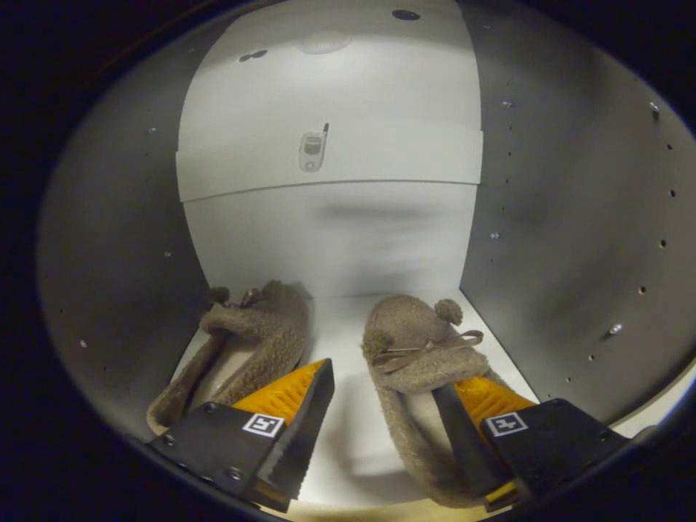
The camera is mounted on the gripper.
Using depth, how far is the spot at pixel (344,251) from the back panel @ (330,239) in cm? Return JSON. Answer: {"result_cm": 2.2}
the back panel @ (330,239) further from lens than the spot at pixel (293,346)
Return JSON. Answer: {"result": true}
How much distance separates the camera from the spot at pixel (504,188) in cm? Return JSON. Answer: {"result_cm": 17.7}
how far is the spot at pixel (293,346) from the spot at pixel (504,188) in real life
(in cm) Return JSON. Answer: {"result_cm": 24.8}
